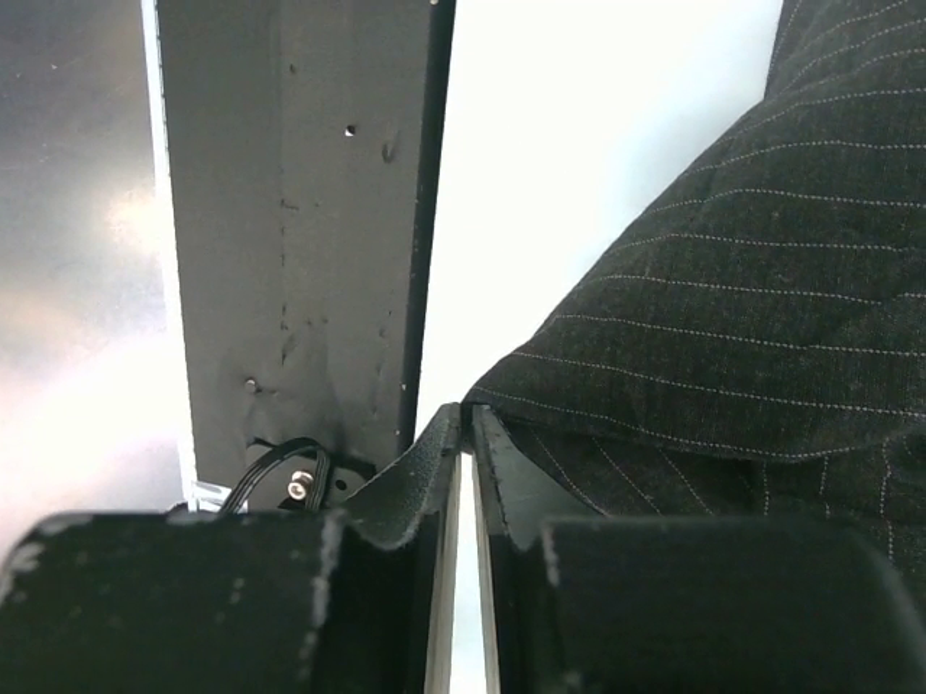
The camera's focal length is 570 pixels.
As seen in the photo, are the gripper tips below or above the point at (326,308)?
The gripper tips appear below the point at (326,308) in the photo.
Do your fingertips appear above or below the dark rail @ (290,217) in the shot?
The fingertips appear below the dark rail @ (290,217) in the shot.
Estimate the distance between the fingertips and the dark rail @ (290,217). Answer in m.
The fingertips are 0.142 m from the dark rail @ (290,217).
